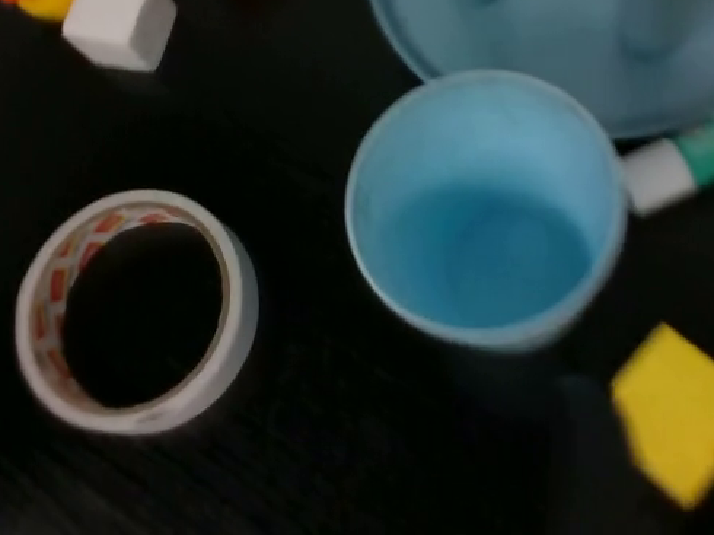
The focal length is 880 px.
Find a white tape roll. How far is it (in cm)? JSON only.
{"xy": [121, 213], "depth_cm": 35.8}
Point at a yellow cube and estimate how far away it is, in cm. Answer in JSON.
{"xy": [691, 417], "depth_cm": 26.3}
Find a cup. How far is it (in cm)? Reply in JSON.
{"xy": [487, 213], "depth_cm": 30.7}
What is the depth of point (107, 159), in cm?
38.0
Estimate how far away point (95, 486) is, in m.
0.328
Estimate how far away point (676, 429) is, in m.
0.263
